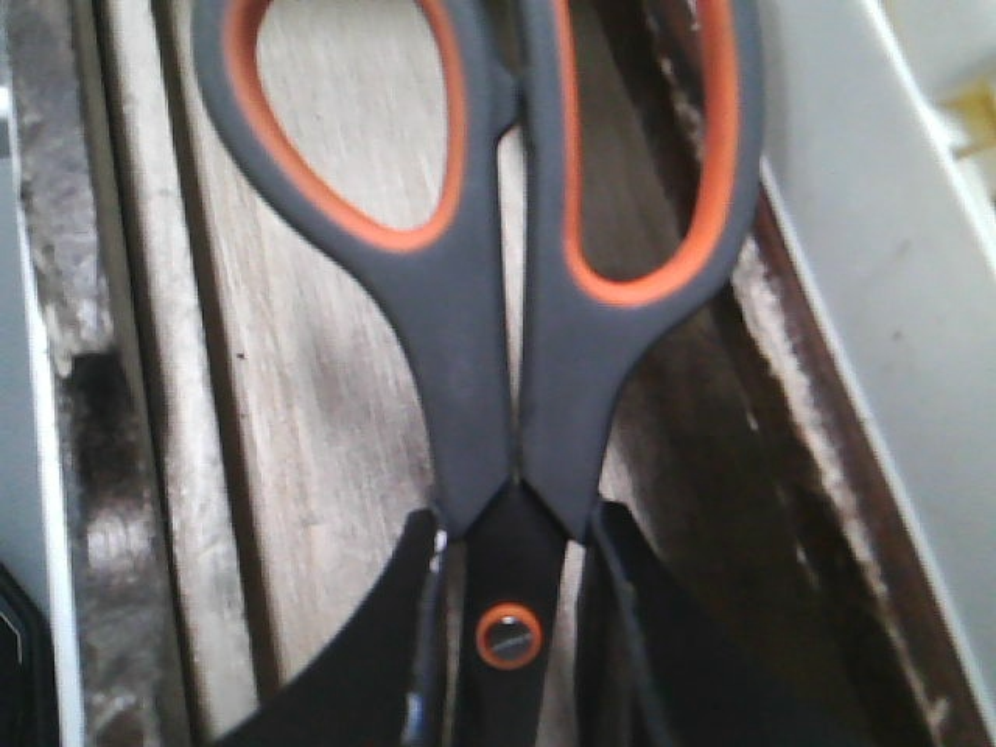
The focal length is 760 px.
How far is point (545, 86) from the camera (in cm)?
8.7
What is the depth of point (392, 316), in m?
0.093
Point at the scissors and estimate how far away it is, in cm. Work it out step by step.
Location: (514, 497)
Opposite edges: (515, 74), (538, 712)
Apparent size = sqrt((538 - 515)^2 + (712 - 74)^2) = 638 px
True size: about 8.6 cm
Distance = focal length * true size / apparent size = 760 * 8.6 / 638 = 10.2 cm
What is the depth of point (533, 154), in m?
0.092
